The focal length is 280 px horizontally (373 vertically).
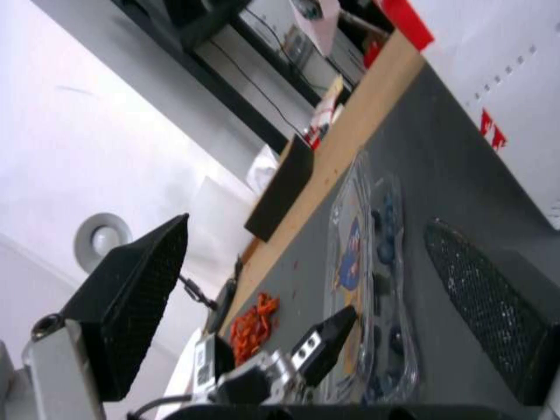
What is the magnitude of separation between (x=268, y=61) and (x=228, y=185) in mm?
629

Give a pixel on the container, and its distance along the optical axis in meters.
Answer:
(374, 275), 0.314 meters

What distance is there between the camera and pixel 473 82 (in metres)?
0.15

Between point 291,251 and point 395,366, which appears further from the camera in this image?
point 291,251

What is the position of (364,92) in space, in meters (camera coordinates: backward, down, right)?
(-0.652, -0.209, 0.192)

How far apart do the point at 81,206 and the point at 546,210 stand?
124.5cm

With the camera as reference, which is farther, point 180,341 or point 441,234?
point 180,341

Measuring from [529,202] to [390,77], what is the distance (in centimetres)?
40.0

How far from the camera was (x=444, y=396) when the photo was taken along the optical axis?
0.20m

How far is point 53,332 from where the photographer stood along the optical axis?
0.06m

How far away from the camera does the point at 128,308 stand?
7.6 cm

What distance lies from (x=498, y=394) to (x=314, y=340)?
127 millimetres

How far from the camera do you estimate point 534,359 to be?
0.07m

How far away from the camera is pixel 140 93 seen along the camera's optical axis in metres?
0.82

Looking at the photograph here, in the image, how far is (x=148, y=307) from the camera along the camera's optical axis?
87 mm

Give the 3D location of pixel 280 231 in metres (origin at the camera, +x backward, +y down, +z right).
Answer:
(-0.767, 0.038, -0.004)

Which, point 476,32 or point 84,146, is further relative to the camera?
point 84,146

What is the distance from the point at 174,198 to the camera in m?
0.96
